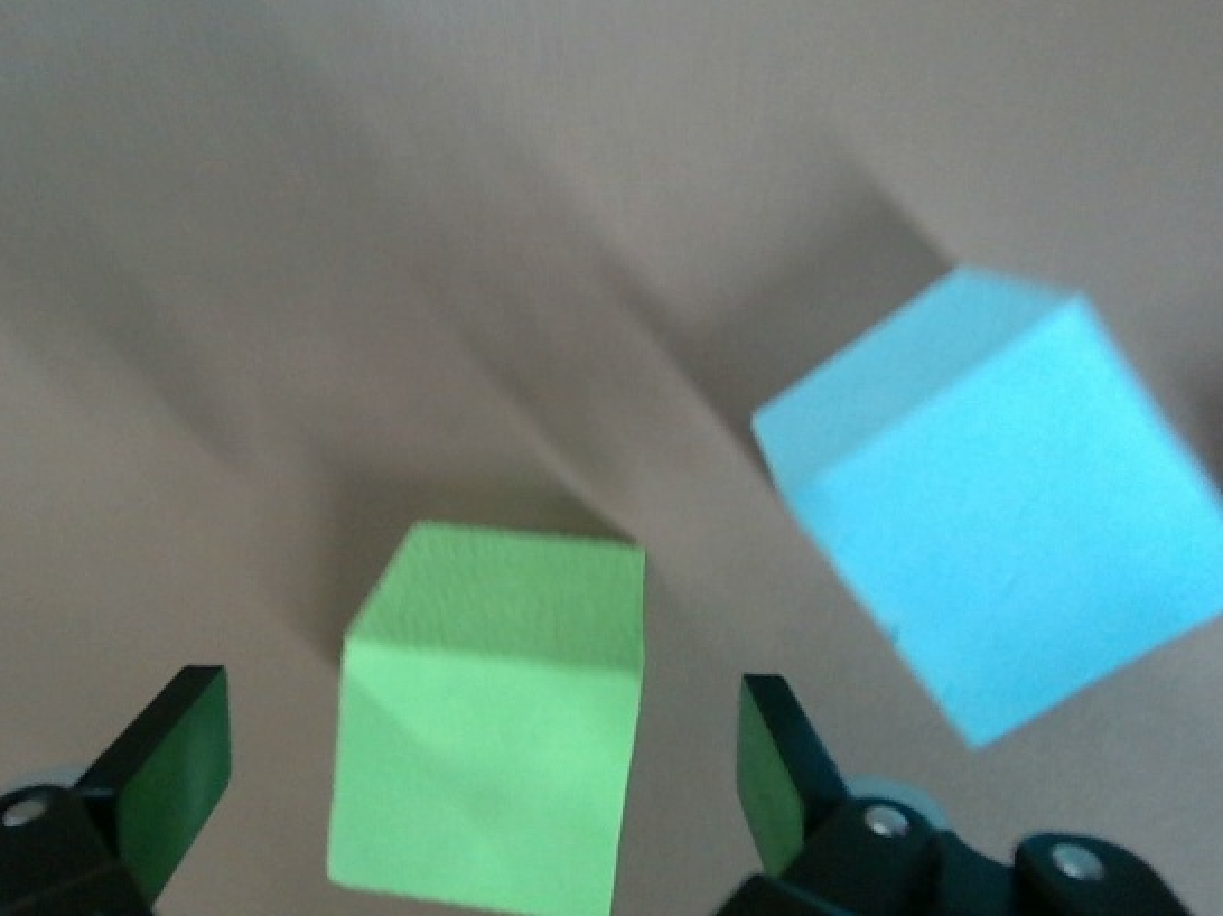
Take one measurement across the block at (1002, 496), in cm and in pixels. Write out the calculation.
True size: about 8.1 cm
Endpoints: (884, 323), (1118, 665)
Size in the image = sqrt((1118 - 884)^2 + (665 - 323)^2) = 414 px
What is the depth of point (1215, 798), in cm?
22.1
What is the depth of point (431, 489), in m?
0.23
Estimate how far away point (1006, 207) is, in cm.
19.5
